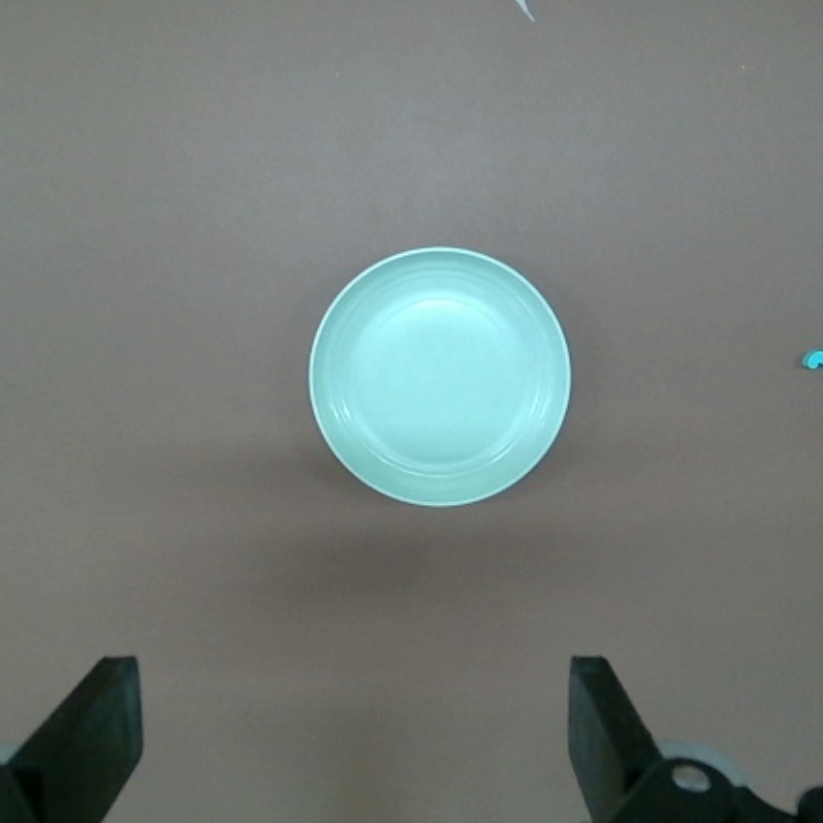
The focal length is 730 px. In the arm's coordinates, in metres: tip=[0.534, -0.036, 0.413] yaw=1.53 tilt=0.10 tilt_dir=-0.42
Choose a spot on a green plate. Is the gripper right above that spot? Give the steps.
Green plate: at (440, 371)
Going straight down, the gripper lands at: (408, 382)
Offset right in the picture: about 0.025 m
Offset up in the picture: about 0.009 m
Picture right, in the arm's axes = (cos(yaw), sin(yaw)) = (cos(1.53), sin(1.53)) = (0.041, 0.999)
Picture up, in the arm's axes = (-sin(yaw), cos(yaw)) = (-0.999, 0.041)
Move = offset right * picture right + offset up * picture up = 0.025 * (0.041, 0.999) + 0.009 * (-0.999, 0.041) = (-0.008, 0.025) m
New position = tip + move = (0.534, -0.036) + (-0.008, 0.025) = (0.526, -0.011) m
Distance to move = sqrt((-0.008)^2 + 0.025^2) = 0.026 m
Lined up (within 0.02 m)? 0.026 >= 0.02, so no
